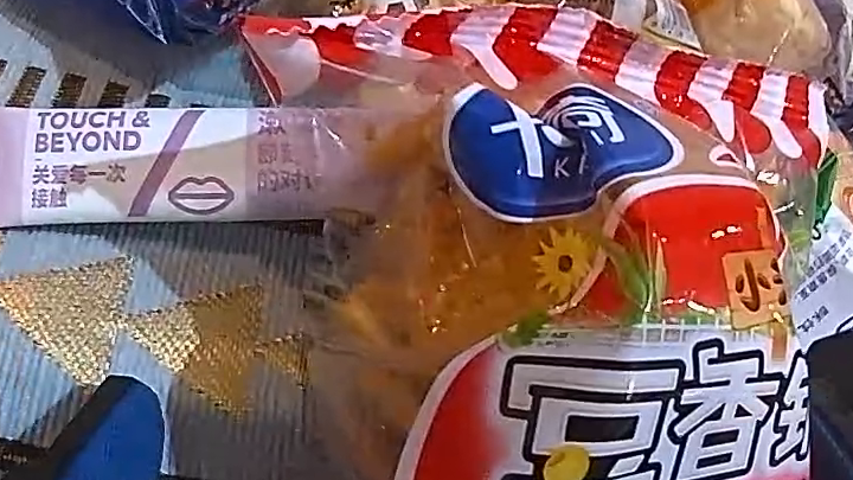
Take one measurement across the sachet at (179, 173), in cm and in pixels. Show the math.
Physical size: about 2.0 cm
Edges: (179, 108), (179, 222)
Size in pixels = 222 - 108 = 114 px
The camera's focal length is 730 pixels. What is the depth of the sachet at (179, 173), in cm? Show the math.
Distance from the camera = focal length * physical size / size in pixels = 730 * 2.0 / 114 = 12.8 cm
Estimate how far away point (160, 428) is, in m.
0.107
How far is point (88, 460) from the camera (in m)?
0.085
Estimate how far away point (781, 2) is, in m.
0.174
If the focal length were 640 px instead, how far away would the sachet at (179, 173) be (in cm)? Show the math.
Distance from the camera = focal length * physical size / size in pixels = 640 * 2.0 / 114 = 11.2 cm
